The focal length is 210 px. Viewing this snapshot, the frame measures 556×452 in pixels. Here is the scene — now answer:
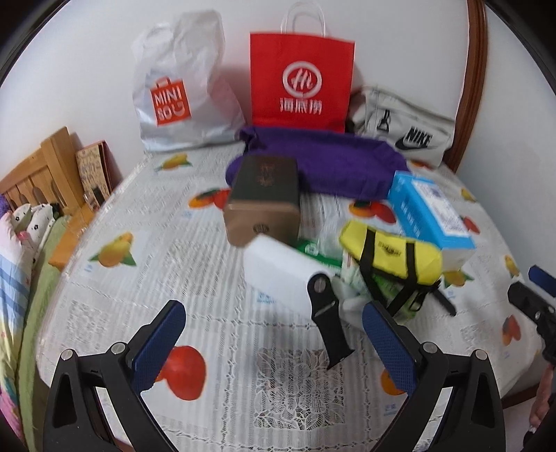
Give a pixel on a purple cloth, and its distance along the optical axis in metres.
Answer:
(333, 156), 0.424 metres

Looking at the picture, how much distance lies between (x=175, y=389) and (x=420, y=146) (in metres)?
0.68

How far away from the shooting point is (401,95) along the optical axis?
1.245 ft

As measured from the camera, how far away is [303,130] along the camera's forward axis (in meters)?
0.44

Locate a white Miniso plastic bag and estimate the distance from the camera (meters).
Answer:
(181, 90), 0.308 meters

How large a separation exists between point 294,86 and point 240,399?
53.5cm

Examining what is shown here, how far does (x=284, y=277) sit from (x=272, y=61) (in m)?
0.44

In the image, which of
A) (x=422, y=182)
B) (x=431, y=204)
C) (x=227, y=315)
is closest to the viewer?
(x=227, y=315)

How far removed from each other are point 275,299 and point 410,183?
261 mm

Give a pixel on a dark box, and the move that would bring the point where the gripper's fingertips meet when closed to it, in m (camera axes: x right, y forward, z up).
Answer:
(264, 198), offset (-0.011, 0.089, 0.079)

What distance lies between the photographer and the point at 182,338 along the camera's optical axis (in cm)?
17.7

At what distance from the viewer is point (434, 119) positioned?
0.40m

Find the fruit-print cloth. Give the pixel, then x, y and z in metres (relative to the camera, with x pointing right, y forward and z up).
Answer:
(195, 250), at (-0.097, 0.248, -0.012)

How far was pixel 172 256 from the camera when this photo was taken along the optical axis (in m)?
0.24

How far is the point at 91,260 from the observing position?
0.22 metres

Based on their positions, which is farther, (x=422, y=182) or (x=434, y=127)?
(x=434, y=127)

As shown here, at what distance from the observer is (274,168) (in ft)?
0.85

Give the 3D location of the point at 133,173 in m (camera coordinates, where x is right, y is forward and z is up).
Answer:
(-0.309, 0.378, 0.148)

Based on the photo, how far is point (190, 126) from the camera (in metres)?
0.38

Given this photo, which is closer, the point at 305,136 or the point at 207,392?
the point at 207,392

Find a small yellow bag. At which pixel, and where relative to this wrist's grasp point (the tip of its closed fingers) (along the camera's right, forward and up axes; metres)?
(392, 253), offset (0.112, 0.050, 0.023)

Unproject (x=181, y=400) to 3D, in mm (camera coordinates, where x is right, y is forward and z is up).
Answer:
(-82, 136, -140)

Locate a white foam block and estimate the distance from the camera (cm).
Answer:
(281, 267), 17.8 cm
